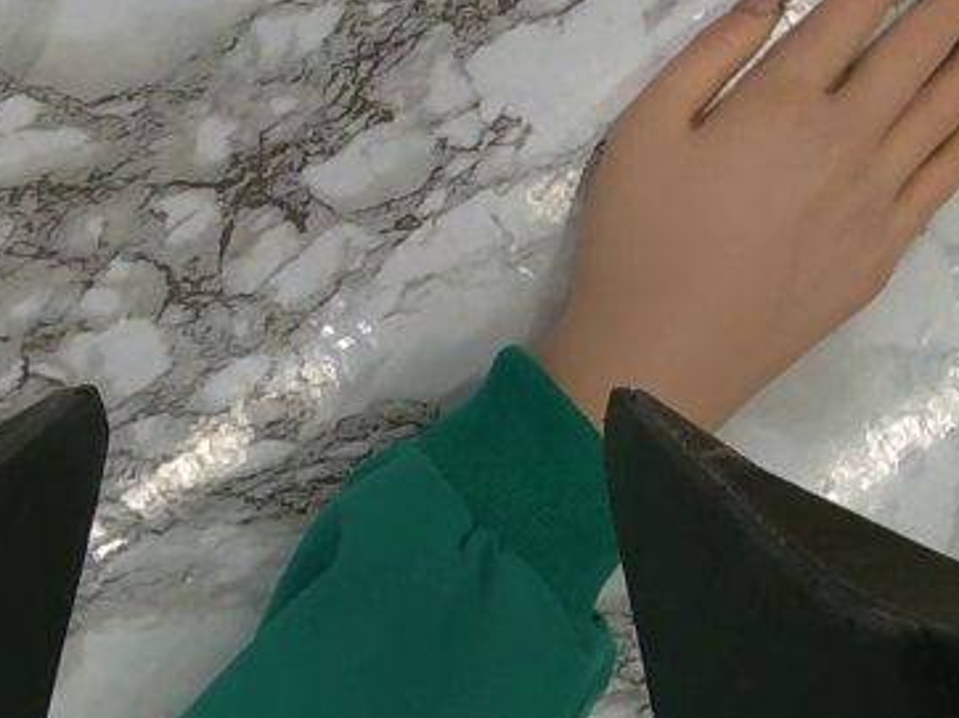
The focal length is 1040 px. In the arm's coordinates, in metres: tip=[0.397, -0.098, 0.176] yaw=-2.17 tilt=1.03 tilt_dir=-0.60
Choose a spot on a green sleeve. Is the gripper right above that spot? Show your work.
Green sleeve: pixel (427, 661)
Going straight down, the gripper lands at: (364, 432)
Error right in the picture ≈ 0.015 m
Error up in the picture ≈ -0.050 m
Picture right, in the arm's axes = (cos(yaw), sin(yaw)) = (cos(-2.17), sin(-2.17)) = (-0.564, -0.826)
Picture up, in the arm's axes = (-sin(yaw), cos(yaw)) = (0.826, -0.564)
Move = error right * picture right + error up * picture up = 0.015 * (-0.564, -0.826) + (-0.050) * (0.826, -0.564) = (-0.050, 0.016) m
Target = tip + move = (0.397, -0.098) + (-0.050, 0.016) = (0.347, -0.082) m
Length of the move = sqrt((-0.050)^2 + 0.016^2) = 0.052 m
Lined up (within 0.02 m)? 0.052 >= 0.02, so no
